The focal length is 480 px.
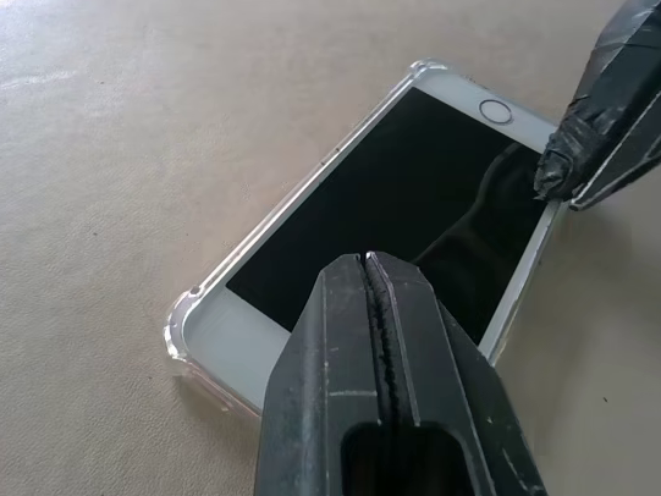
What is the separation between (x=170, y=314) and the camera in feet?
0.333

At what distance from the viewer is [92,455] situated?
3.27 inches

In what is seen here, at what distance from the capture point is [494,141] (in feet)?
0.486

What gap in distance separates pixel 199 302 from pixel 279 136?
0.056 meters

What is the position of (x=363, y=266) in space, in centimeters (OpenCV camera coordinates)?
(0.7, 0.4, 10.4)

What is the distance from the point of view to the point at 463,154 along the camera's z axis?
143 millimetres

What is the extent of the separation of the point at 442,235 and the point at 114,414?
8.5cm

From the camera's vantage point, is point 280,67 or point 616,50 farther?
point 280,67

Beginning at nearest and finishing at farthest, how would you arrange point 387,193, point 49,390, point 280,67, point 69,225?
point 49,390
point 69,225
point 387,193
point 280,67

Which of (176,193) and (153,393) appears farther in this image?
(176,193)

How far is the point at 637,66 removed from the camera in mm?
119

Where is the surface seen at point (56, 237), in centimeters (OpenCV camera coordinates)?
(-6.1, -0.2, 10.6)

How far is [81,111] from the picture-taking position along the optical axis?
0.421 ft

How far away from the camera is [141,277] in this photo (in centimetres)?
10.4

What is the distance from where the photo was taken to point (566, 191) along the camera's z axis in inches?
5.04

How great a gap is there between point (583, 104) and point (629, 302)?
0.175 ft

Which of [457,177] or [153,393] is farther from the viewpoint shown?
[457,177]

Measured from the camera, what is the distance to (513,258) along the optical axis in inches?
4.90

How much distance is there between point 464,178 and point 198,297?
0.080m

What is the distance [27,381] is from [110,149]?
0.202 feet

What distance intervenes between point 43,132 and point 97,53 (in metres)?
0.037

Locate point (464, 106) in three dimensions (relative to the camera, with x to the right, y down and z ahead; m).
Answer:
(0.043, -0.045, 0.154)

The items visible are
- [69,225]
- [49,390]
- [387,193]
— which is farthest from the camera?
[387,193]
